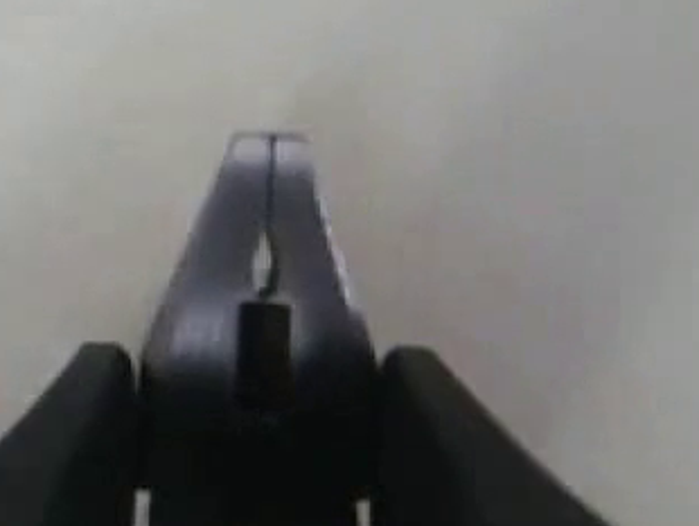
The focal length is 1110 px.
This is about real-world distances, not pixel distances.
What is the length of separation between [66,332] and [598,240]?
0.070 m

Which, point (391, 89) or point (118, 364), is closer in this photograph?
point (118, 364)

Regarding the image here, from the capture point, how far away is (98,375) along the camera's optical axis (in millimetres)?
106

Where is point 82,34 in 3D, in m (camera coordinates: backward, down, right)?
(-0.131, -0.028, -0.032)

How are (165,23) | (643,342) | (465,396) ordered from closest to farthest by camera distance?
1. (465,396)
2. (165,23)
3. (643,342)

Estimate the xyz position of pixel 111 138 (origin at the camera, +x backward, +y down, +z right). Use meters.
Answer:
(-0.135, -0.015, -0.029)

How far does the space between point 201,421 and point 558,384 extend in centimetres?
6.2

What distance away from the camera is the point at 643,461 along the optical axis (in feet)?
0.523

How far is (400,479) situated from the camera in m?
0.105

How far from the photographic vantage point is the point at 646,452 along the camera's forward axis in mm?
159

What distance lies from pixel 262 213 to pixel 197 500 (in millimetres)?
28

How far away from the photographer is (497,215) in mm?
148

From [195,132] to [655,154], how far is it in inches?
2.38

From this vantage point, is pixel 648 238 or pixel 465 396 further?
pixel 648 238

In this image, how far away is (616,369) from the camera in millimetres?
156

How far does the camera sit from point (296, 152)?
11.4 centimetres

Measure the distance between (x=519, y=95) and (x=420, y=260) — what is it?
0.025m

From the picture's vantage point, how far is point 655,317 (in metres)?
0.156

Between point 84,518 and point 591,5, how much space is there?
94mm

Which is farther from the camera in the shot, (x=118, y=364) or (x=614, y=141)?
(x=614, y=141)

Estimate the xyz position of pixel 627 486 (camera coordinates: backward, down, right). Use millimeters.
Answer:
(-160, 30, 37)

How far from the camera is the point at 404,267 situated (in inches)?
5.77

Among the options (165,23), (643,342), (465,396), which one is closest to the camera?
(465,396)
